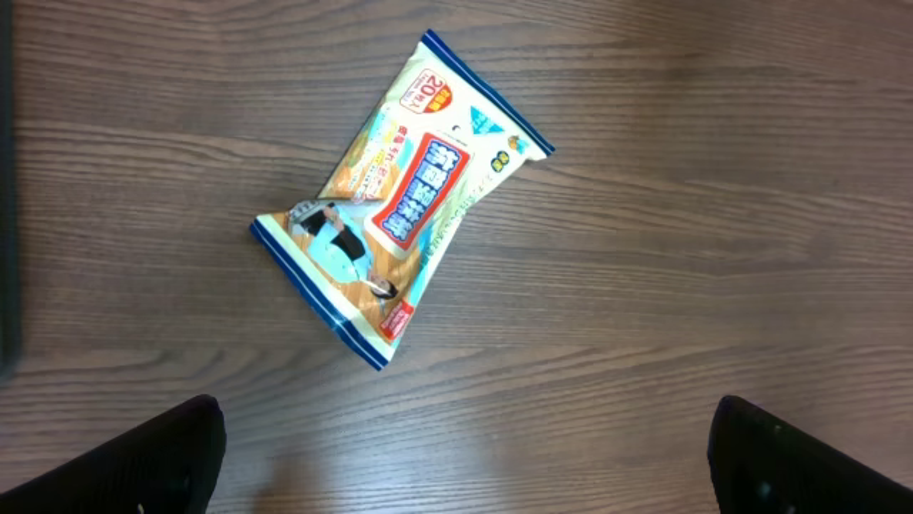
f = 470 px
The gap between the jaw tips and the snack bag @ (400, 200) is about 10.6 inches.
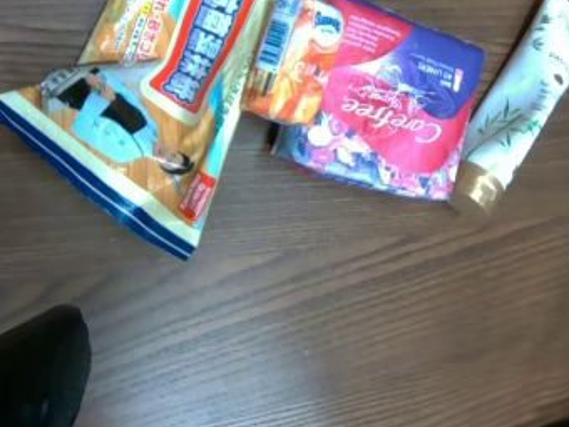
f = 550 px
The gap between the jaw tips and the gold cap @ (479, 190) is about 13.1 inches.
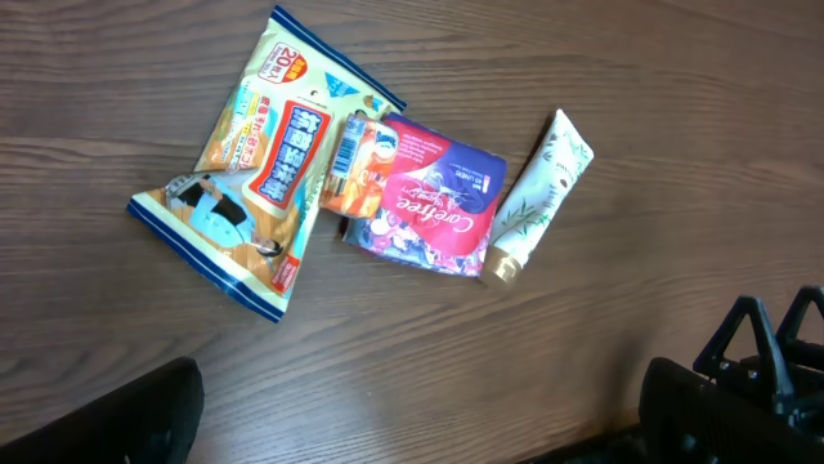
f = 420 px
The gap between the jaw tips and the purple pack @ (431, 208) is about 11.0 inches.
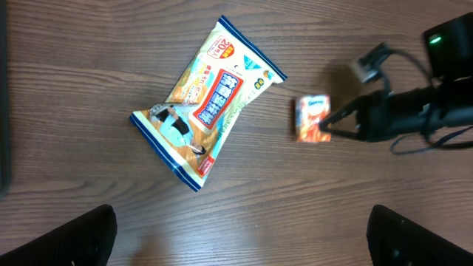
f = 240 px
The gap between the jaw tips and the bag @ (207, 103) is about 10.6 inches.
